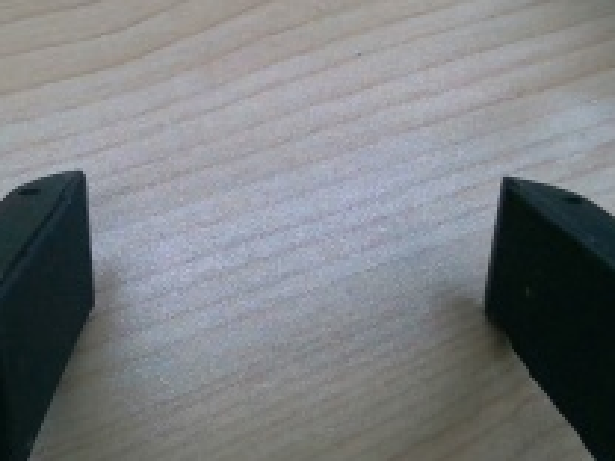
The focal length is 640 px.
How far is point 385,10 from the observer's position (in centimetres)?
14.2

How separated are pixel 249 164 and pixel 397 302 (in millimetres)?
37

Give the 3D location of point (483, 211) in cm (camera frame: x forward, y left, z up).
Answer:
(12.3, -3.2, 0.4)

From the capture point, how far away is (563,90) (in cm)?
13.8

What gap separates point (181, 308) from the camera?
0.352 feet

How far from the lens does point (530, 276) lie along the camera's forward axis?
3.50 inches

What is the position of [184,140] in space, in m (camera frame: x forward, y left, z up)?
(0.121, 0.024, 0.017)

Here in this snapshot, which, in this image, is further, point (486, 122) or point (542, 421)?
point (486, 122)

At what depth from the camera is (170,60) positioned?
0.128m

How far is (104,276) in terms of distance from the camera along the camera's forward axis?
0.353 ft

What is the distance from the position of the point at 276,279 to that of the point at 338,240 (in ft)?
0.044

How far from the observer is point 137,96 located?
12.4 centimetres

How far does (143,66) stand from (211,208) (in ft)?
0.116

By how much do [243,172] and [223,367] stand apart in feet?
0.119

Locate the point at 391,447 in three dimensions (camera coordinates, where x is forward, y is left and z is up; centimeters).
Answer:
(10.3, -1.3, -3.3)

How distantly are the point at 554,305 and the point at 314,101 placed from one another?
0.063 metres

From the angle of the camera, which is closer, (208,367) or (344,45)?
(208,367)

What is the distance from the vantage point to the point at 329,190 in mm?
121

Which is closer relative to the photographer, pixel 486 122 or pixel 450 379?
pixel 450 379

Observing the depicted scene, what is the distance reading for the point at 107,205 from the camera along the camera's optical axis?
0.113 metres
